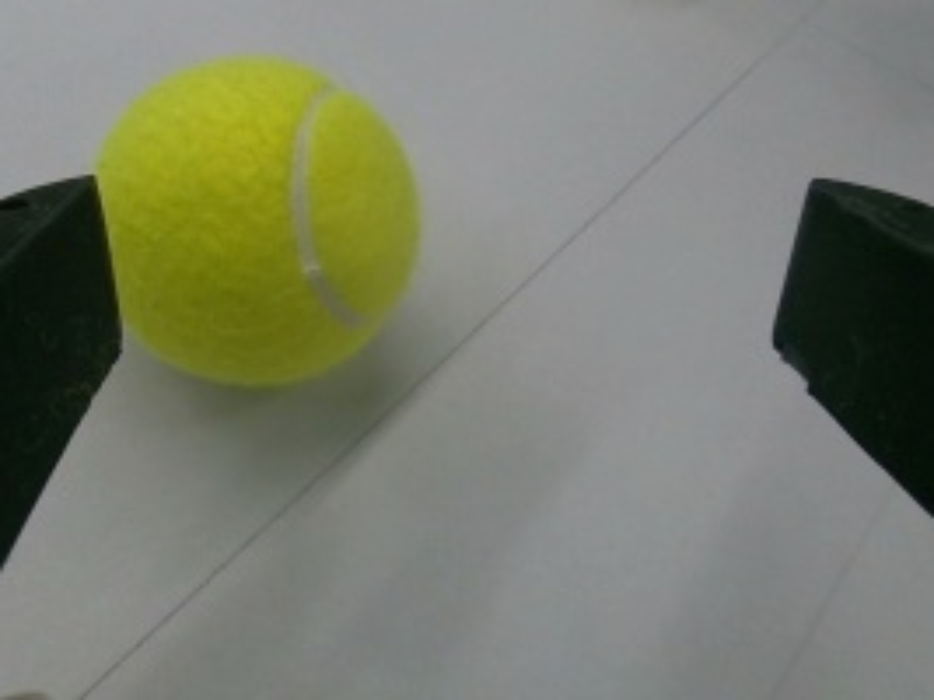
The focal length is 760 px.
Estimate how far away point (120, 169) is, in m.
0.132
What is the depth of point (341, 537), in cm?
15.4
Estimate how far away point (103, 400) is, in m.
0.168
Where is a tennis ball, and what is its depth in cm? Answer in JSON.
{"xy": [253, 169], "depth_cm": 12.7}
